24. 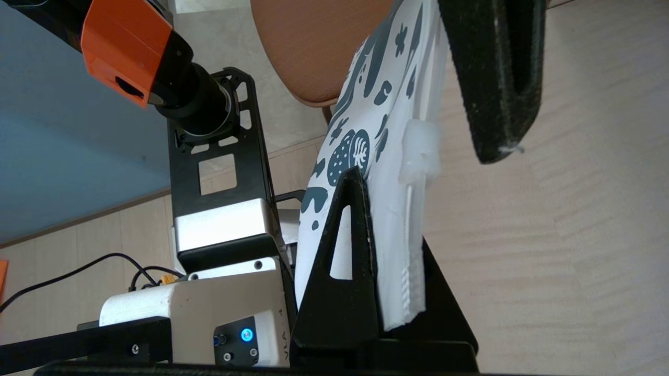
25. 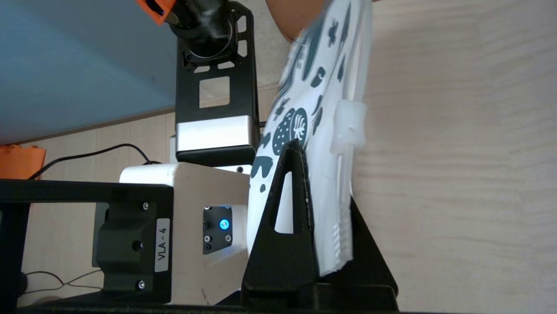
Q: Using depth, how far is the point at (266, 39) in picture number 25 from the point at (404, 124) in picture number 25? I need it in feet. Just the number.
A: 3.9
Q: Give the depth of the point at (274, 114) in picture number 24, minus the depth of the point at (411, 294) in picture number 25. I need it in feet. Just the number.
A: 3.6
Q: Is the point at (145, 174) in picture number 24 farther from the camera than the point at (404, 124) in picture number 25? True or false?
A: true
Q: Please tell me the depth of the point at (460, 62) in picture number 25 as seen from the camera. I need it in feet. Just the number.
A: 0.9
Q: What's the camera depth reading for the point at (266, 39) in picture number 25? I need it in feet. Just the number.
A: 4.3
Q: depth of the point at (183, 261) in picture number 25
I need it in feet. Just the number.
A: 0.8
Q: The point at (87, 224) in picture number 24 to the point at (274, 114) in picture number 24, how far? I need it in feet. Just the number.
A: 3.1
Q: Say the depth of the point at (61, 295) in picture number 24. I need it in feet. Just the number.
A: 4.6
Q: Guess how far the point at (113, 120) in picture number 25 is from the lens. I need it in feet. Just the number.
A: 4.7
